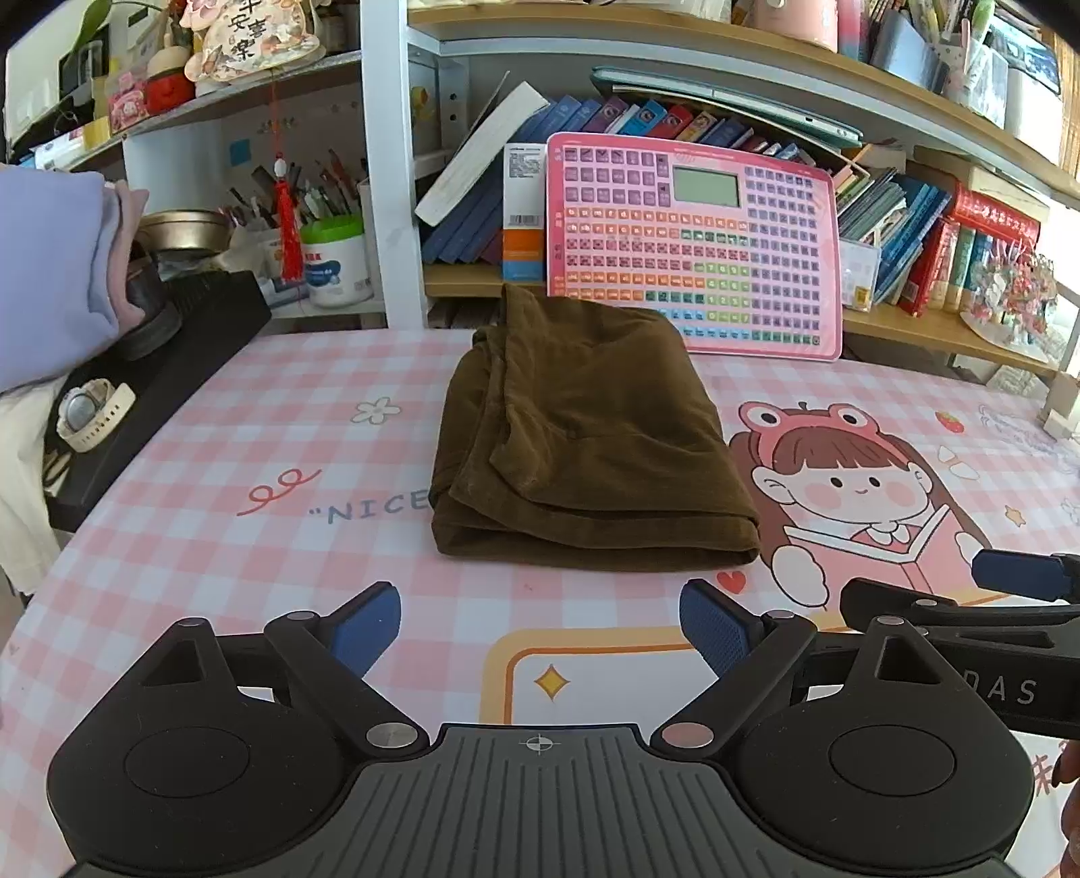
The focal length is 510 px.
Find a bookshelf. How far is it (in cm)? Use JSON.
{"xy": [945, 331], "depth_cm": 48.9}
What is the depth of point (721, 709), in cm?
6.5
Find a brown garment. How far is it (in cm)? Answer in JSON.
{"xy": [587, 440], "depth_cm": 27.3}
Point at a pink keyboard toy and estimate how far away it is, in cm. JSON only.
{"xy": [695, 244], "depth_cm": 43.1}
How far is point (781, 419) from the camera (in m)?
0.374
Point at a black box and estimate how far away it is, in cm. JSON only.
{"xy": [169, 365], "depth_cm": 37.1}
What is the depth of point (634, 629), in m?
0.230
